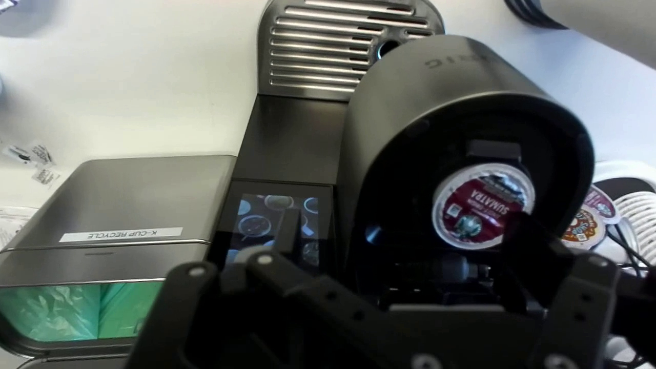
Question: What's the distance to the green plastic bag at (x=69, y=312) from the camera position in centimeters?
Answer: Looks like 40.9 cm.

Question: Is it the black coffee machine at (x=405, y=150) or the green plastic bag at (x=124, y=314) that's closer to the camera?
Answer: The black coffee machine, I think.

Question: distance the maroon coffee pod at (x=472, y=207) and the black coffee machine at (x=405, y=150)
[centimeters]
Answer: Best guess: 4.4 cm.

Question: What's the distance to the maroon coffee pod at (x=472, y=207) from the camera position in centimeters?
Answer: 18.2 cm or so.

